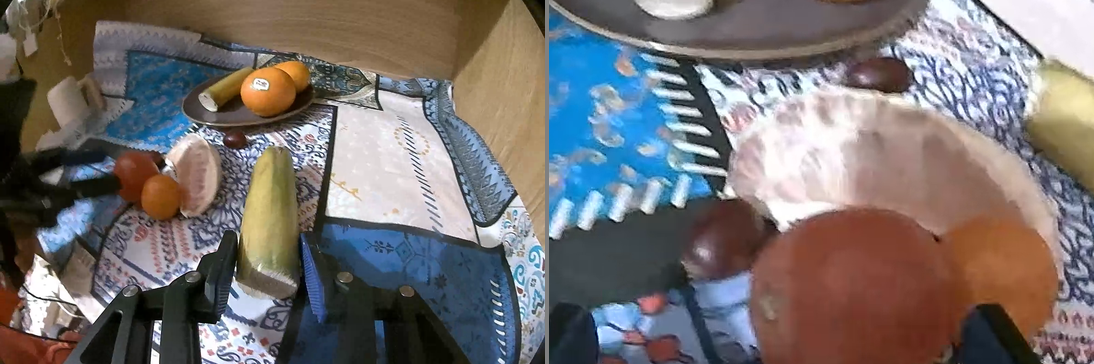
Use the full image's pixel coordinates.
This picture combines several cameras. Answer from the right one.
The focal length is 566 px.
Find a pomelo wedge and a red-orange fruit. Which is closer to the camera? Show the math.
Pomelo wedge: at (872, 158), depth ≈ 17.5 cm
Red-orange fruit: at (850, 305), depth ≈ 11.6 cm
Compare the depths: 11.6 < 17.5
Answer: red-orange fruit
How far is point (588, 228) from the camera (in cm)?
16.6
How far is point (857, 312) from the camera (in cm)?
11.6
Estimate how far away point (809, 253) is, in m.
0.123
